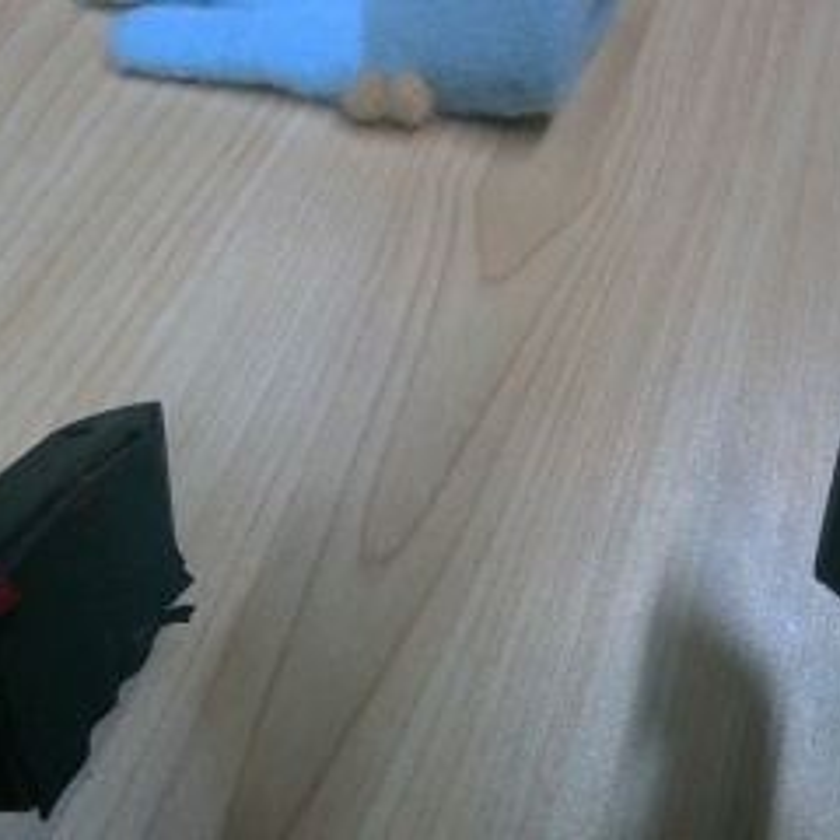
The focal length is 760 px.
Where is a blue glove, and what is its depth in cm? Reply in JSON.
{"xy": [397, 61], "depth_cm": 15.8}
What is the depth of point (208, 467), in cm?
12.2
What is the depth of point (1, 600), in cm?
6.3
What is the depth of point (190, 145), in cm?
16.0
